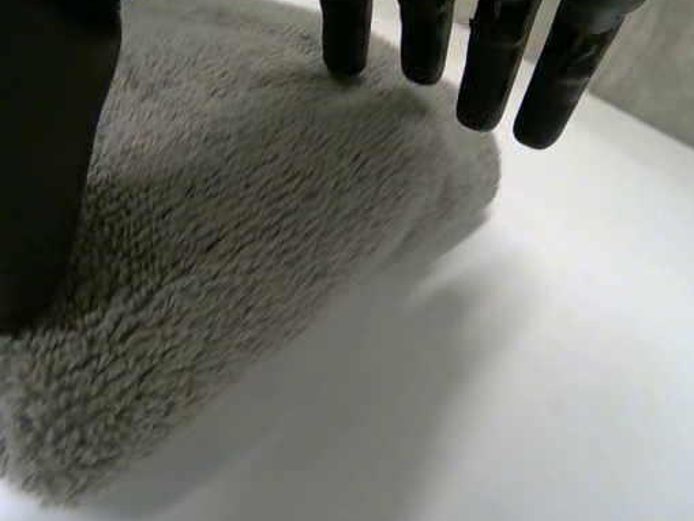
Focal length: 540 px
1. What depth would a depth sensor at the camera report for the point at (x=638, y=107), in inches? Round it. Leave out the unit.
23
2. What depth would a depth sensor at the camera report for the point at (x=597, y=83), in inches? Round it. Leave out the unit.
23
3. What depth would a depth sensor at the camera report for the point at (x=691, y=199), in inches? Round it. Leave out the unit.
18
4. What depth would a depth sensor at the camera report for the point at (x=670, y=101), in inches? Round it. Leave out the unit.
22
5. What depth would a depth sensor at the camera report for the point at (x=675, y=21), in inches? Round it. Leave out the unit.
21
